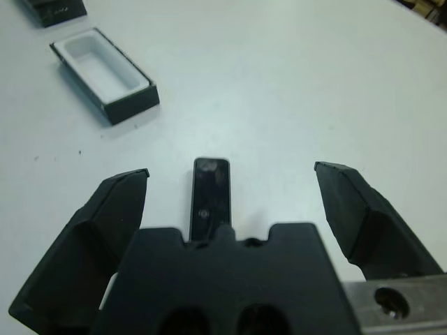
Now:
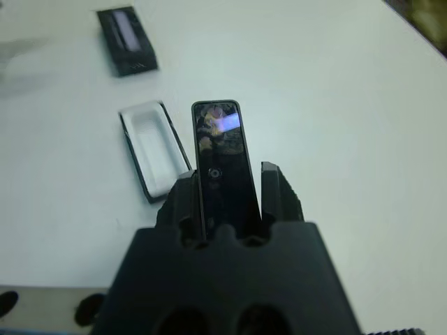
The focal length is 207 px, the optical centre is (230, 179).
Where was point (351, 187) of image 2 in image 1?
[312, 72]
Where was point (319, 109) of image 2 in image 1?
[261, 19]
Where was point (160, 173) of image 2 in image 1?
[112, 92]
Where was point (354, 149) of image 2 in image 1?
[304, 44]
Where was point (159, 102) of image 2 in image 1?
[94, 29]
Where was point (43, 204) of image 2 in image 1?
out of view
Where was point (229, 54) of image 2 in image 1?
out of view
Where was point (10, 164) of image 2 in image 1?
out of view
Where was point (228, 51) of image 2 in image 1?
out of view
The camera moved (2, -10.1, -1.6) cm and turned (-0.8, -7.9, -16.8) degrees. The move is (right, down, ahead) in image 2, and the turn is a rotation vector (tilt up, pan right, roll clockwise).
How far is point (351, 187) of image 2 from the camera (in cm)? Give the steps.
Match in image 1: (312, 72)
Lens distortion: small
Without the rotation = (312, 72) rotated by (0.8, 7.9, 16.8) degrees = (379, 95)
Parallax in y = 95 - 187 = -92 px
Pixels from centre = 95 - 179 = -84 px
Depth = (focal length · move down - pixels from centre · move ahead) / parallax = (207 · (-10.1) - (-84) · (-1.6)) / (-92) = (-2090.7 - 134.4) / (-92) = -2225.1 / (-92) = 24.2 cm
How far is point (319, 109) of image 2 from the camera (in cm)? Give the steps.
Match in image 1: (261, 19)
Lens distortion: small
Without the rotation = (261, 19) rotated by (0.8, 7.9, 16.8) degrees = (340, 28)
Parallax in y = 28 - 109 = -81 px
Pixels from centre = 28 - 179 = -151 px
Depth = (focal length · move down - pixels from centre · move ahead) / parallax = (207 · (-10.1) - (-151) · (-1.6)) / (-81) = (-2090.7 - 241.6) / (-81) = -2332.3 / (-81) = 28.8 cm
